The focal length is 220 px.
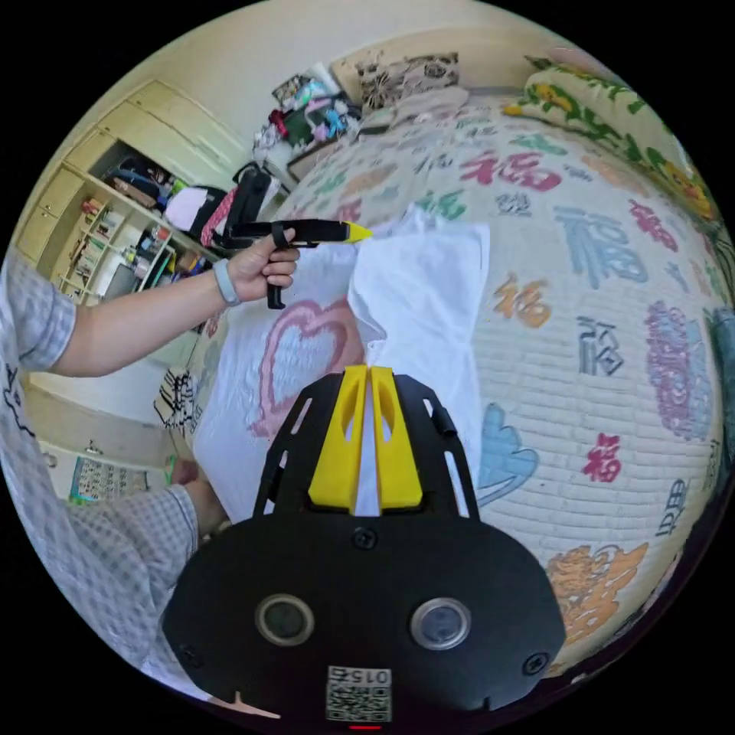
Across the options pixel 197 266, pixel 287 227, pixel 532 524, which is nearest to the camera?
pixel 532 524

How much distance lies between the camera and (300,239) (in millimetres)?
242

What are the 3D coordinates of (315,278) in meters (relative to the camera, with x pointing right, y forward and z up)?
(-0.105, 0.383, 0.183)

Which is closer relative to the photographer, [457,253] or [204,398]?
[457,253]

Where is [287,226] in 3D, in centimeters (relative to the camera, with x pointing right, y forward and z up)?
(-10.5, 22.5, 18.7)

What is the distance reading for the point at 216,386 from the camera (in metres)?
0.472

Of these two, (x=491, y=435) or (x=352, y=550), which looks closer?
(x=352, y=550)

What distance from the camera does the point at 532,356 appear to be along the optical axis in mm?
176

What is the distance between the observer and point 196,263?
4.830 ft

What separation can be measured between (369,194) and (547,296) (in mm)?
453

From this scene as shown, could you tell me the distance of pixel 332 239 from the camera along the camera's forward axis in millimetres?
248

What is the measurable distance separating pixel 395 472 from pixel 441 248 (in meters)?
0.284

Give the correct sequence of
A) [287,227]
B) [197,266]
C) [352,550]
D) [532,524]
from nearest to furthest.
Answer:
[352,550]
[532,524]
[287,227]
[197,266]

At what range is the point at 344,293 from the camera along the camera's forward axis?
0.326 metres

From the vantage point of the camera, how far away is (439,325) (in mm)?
224

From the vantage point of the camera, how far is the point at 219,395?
1.478ft

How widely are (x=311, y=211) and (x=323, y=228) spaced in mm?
442

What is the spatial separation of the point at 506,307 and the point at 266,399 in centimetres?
37.7

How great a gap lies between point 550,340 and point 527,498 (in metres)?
0.154

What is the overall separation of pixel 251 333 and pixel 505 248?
0.502m

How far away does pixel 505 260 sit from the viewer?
8.32 inches

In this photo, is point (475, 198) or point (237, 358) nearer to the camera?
point (475, 198)

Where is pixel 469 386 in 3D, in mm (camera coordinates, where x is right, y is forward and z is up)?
(99, 200, -12)
